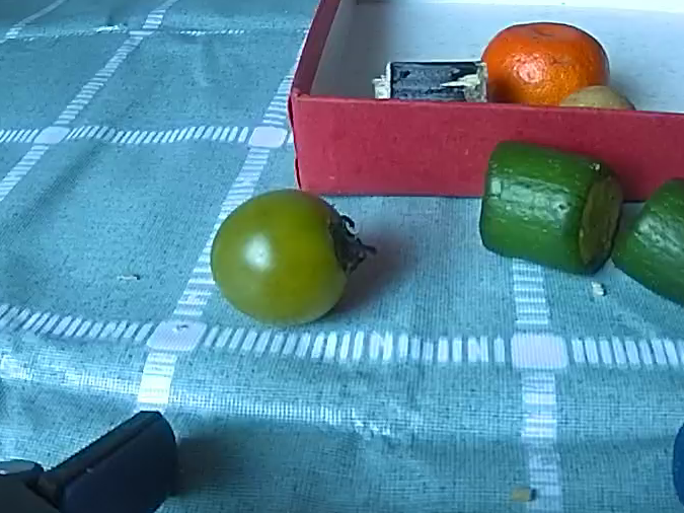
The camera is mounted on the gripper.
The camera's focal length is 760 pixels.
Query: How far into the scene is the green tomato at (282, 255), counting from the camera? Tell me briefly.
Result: The green tomato at (282, 255) sits about 6.7 inches away.
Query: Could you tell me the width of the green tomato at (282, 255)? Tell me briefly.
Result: My estimate is 1.3 inches.
